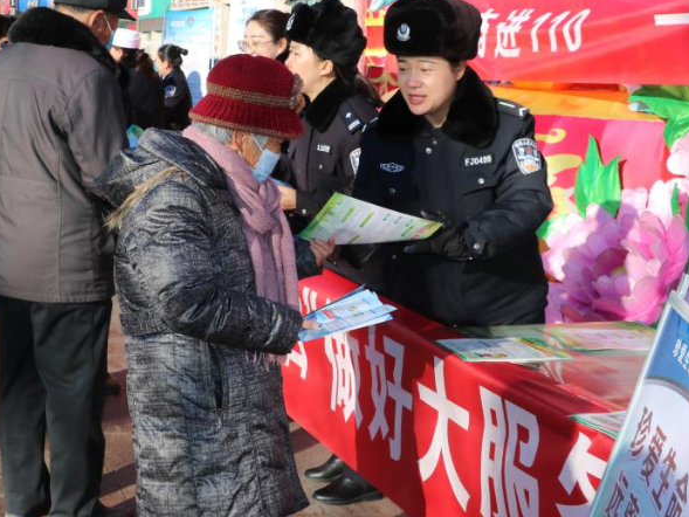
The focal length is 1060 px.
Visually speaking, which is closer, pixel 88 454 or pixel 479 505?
pixel 479 505

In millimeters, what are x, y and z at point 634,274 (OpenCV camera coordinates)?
(1161, 59, 4391)

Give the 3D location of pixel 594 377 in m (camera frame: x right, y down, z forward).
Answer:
(0.65, 0.31, 2.86)

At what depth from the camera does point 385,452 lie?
3382 millimetres

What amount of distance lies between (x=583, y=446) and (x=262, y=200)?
90 centimetres

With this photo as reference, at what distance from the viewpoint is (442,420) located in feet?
9.89

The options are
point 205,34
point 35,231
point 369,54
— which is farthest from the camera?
point 205,34

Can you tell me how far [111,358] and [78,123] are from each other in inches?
115

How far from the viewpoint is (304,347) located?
3966 mm

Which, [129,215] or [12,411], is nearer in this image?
[129,215]

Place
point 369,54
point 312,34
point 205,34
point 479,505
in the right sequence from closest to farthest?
point 479,505 → point 312,34 → point 369,54 → point 205,34

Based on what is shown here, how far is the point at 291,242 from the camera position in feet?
8.56

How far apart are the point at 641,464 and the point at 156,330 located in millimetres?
1060

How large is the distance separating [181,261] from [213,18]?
929 inches

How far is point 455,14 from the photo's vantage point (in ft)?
10.6

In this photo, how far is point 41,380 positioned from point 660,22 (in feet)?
10.1

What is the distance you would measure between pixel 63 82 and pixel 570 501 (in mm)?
2029

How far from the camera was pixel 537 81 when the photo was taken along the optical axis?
577 cm

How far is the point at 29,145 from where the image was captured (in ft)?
11.3

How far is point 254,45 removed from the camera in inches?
185

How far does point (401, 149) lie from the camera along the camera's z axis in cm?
349

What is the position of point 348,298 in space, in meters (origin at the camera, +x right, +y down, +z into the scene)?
(0.01, 0.10, 2.77)

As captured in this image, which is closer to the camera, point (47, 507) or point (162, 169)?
point (162, 169)
